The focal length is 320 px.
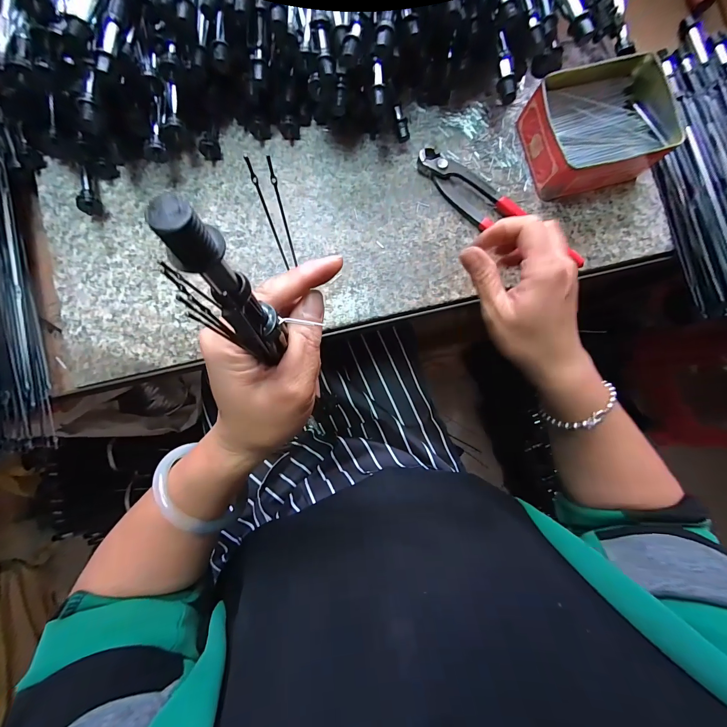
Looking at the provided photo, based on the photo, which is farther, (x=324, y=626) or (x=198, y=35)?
(x=198, y=35)

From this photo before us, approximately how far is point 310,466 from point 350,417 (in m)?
0.087

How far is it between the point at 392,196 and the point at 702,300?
12.87 inches

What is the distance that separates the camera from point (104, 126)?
0.286 m

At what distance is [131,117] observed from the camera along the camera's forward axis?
0.934 feet

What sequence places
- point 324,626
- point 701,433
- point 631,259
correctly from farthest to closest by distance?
1. point 701,433
2. point 631,259
3. point 324,626

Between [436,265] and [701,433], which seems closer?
[436,265]

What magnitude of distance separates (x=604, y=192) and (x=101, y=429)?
94.1 cm

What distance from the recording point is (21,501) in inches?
37.84

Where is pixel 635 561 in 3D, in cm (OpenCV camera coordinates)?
(20.2, 14.7, 23.5)

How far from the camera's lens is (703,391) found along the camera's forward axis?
99.1 cm

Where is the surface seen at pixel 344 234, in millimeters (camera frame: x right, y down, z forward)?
(-19, -134, 328)

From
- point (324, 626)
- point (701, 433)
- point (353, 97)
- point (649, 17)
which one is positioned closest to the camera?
point (324, 626)

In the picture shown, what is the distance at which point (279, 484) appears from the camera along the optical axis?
1.398ft

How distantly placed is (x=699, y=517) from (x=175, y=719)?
39.4 centimetres

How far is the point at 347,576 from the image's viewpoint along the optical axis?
23.3 centimetres

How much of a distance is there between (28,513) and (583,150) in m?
1.563

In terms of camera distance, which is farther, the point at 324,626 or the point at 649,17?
the point at 649,17

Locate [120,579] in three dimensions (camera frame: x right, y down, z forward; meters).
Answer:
(-0.173, 0.153, 0.226)

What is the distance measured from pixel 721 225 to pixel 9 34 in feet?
2.138

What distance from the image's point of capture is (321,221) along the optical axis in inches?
12.92

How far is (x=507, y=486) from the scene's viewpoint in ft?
3.542

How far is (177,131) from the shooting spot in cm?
28.6
